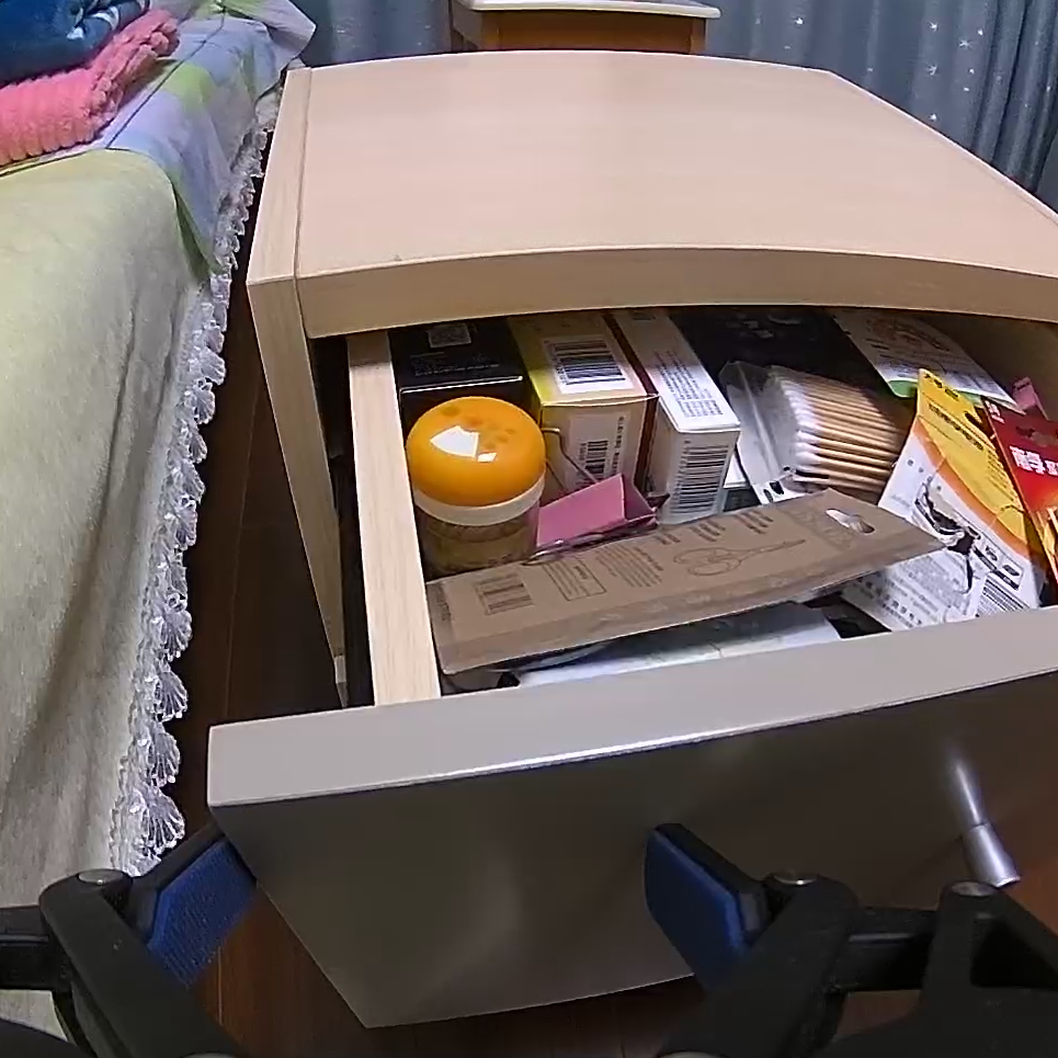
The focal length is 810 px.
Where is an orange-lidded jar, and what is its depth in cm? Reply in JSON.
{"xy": [473, 451], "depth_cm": 23.8}
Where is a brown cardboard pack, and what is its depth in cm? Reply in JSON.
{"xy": [723, 565], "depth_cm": 22.2}
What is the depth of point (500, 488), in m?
0.24
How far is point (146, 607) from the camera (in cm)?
53.5
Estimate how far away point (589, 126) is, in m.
0.31
